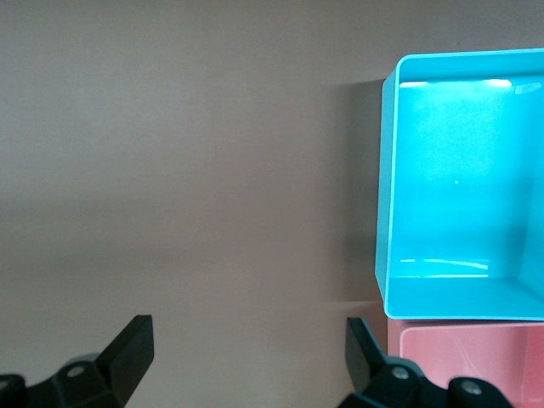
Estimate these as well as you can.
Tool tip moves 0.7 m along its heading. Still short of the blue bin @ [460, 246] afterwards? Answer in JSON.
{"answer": false}
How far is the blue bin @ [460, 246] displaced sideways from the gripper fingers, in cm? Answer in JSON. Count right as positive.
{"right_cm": 29.7}
